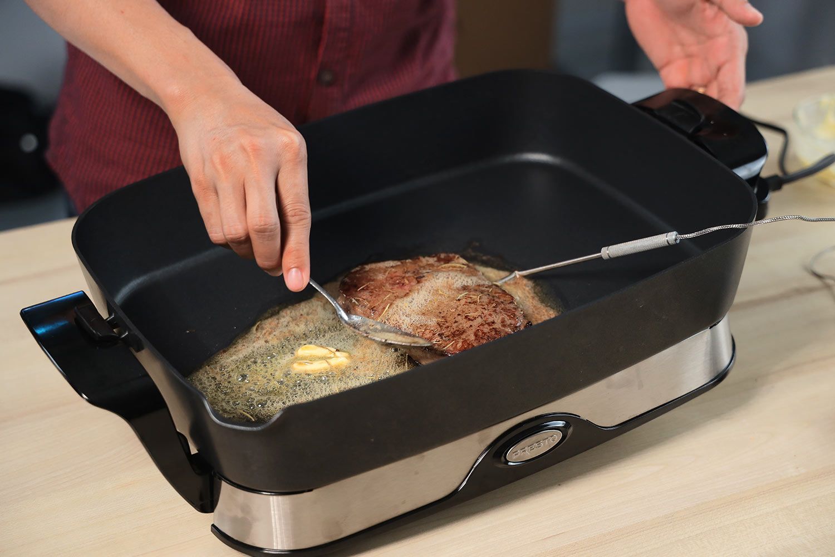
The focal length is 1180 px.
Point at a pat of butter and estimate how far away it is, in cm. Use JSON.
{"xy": [315, 361], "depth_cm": 77.3}
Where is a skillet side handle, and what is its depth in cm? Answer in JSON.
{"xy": [118, 391], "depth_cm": 66.2}
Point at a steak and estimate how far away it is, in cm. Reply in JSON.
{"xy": [432, 301], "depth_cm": 82.0}
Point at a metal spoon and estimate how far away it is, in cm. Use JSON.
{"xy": [372, 326], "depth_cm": 80.3}
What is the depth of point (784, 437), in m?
0.799
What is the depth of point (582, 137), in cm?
93.6
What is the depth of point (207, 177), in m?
0.720
